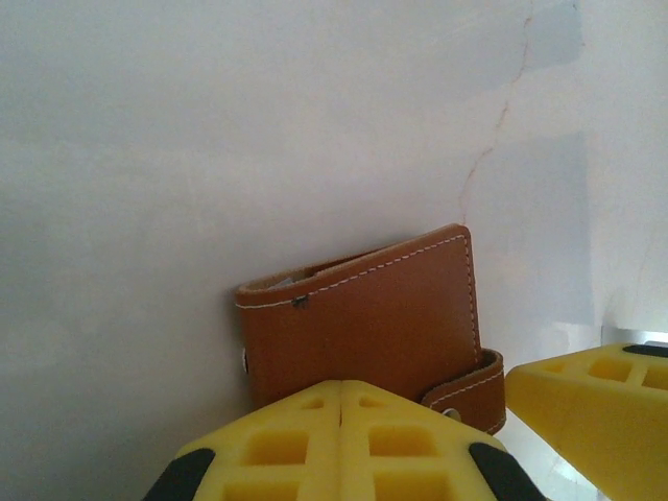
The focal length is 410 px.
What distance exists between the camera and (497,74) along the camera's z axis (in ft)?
0.582

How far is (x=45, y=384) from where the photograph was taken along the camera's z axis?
66 millimetres

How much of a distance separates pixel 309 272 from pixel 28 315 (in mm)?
55

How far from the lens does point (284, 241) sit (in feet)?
0.323

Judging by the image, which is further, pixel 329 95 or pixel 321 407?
pixel 329 95

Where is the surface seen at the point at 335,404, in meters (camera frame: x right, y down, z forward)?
(0.000, 0.029, 0.078)

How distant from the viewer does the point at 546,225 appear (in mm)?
211

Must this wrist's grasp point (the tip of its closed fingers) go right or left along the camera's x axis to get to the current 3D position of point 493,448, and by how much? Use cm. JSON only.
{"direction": "right", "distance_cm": 2.3}

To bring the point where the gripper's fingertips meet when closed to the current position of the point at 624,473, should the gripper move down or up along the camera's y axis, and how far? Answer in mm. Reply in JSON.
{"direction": "down", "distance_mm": 29}

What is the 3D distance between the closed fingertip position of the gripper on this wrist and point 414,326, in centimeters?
2.7

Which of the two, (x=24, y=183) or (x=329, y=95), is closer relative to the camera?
(x=24, y=183)

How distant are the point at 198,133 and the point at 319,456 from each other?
0.065 m

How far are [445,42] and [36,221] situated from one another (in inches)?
5.56

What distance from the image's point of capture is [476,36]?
16.5 cm

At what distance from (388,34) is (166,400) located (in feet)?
0.388

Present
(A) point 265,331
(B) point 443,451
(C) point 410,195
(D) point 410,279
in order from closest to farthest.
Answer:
(B) point 443,451, (A) point 265,331, (D) point 410,279, (C) point 410,195

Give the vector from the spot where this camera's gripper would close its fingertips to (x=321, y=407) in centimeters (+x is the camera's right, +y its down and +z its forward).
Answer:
(-0.4, -0.5, -1.6)

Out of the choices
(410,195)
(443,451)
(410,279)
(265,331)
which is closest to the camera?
(443,451)

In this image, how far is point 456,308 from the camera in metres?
0.114

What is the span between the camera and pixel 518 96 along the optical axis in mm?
191

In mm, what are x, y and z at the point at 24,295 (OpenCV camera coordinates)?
(-49, 7, 64)

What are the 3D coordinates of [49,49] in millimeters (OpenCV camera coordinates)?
(-47, -33, 67)

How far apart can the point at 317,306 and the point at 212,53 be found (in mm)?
58

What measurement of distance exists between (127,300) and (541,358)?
0.196 metres

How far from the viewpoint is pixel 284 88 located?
0.326 ft

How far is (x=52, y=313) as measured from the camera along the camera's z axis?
0.067 metres

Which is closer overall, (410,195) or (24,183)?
(24,183)
